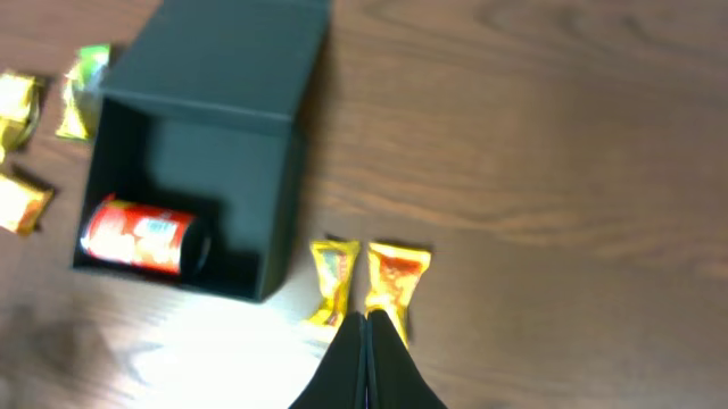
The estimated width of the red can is 62 mm.
